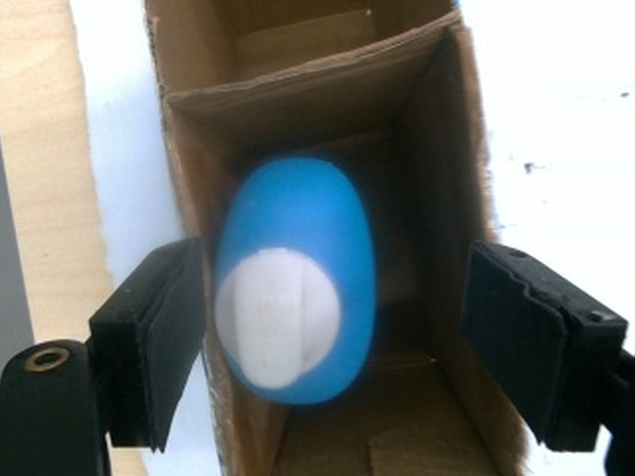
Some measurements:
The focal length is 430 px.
- From the bottle at (296, 292), how far is the spot at pixel (163, 235)?
- 8.9 inches.
- Please report the distance between the lens and the bottle at (296, 292).
- 4.7 inches.
- Estimate the camera's range to the spot at pixel (36, 318).
- 13.2 inches.
